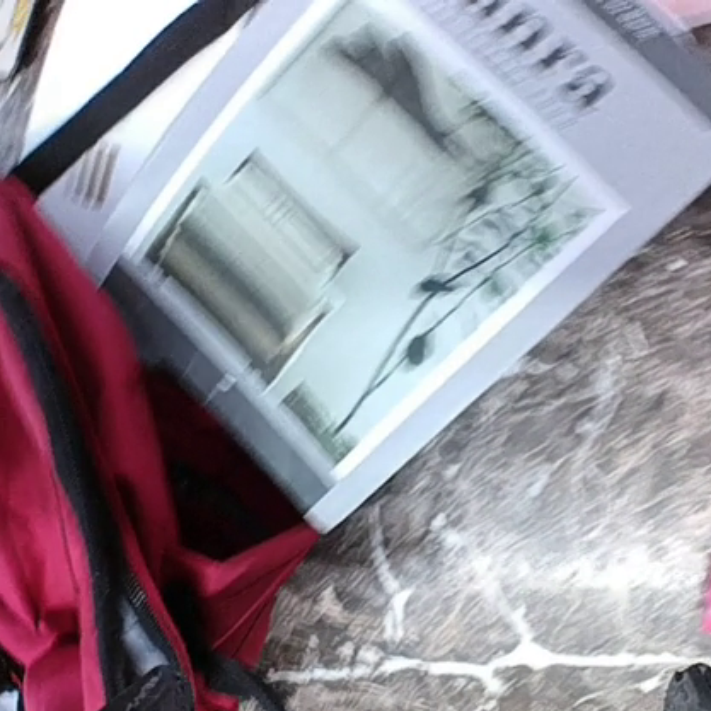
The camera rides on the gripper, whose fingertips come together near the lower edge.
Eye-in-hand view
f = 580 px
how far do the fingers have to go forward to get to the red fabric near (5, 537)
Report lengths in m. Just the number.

0.171

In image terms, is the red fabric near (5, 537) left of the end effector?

Yep.

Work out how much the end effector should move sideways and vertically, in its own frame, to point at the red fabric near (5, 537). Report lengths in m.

left by 0.269; down by 0.114

